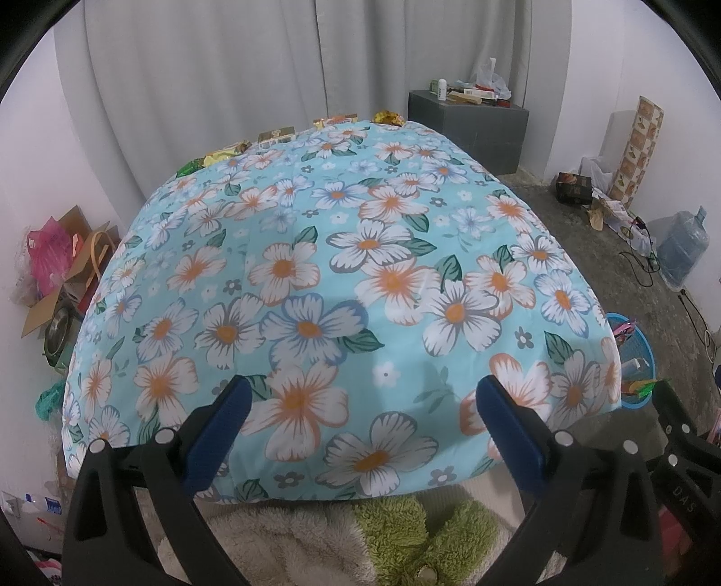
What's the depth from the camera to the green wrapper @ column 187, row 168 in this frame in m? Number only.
0.447
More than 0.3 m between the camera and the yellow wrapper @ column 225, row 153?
yes
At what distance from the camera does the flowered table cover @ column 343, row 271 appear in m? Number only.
0.228
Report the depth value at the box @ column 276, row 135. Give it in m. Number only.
0.444
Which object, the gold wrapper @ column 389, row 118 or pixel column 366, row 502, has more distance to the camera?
gold wrapper @ column 389, row 118
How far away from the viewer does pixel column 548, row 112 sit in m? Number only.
0.933
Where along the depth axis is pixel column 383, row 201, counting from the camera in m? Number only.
0.285
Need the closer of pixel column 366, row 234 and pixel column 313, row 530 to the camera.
pixel column 313, row 530
